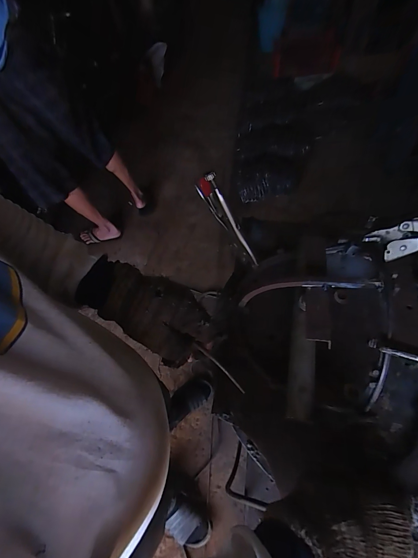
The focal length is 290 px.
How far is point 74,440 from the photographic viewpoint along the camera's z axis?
0.720 feet

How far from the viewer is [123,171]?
1.473 m

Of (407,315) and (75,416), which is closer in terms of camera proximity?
(75,416)

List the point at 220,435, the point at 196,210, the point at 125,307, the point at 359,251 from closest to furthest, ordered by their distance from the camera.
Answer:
the point at 125,307 < the point at 359,251 < the point at 220,435 < the point at 196,210

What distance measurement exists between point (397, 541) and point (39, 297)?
1.188 feet

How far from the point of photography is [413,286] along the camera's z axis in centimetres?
49.6

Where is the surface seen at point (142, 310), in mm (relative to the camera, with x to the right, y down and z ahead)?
(-79, 36, 346)

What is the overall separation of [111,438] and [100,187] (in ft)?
5.259

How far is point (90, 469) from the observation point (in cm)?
22.3

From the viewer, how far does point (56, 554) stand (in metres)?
0.200

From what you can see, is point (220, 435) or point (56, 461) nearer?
point (56, 461)

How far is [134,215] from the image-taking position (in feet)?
5.690

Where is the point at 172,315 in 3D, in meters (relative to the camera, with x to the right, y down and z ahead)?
(-0.044, 0.043, 0.357)

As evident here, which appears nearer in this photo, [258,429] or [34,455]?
[34,455]

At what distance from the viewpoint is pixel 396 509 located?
0.901 ft

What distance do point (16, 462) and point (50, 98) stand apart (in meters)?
1.178

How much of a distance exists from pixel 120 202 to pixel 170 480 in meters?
1.414

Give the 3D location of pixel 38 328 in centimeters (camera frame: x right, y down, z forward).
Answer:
(-12.5, 3.6, 21.4)

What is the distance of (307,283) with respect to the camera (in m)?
0.372

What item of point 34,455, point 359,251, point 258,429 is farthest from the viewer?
point 359,251

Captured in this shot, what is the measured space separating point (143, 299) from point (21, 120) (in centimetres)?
100.1

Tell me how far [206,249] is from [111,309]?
1.371 m

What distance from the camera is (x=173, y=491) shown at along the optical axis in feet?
3.322
